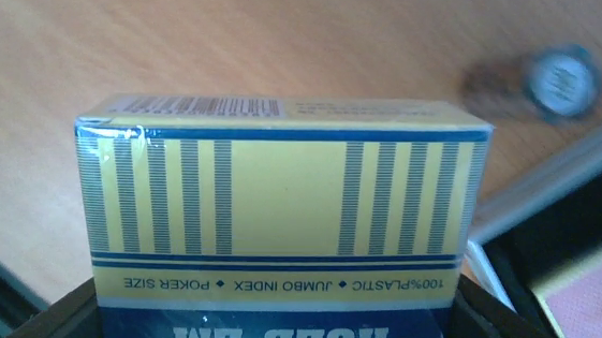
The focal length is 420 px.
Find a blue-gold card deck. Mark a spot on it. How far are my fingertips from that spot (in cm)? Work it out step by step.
Where the fingertips would meet: at (275, 286), depth ≈ 9.5 cm
Blue-gold card deck: at (281, 203), depth ≈ 6.9 cm
Forward = object depth - fingertip depth = 6.9 - 9.5 = -2.6 cm
Right of the fingertips ≈ 0.1 cm
Down from the fingertips ≈ -2.3 cm
Straight-line distance = √(forward² + right² + down²) = √((-2.6)² + 0.1² + (-2.3)²) = 3.5 cm
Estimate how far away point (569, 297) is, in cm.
25.6
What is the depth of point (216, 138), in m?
0.065
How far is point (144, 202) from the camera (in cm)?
6.8
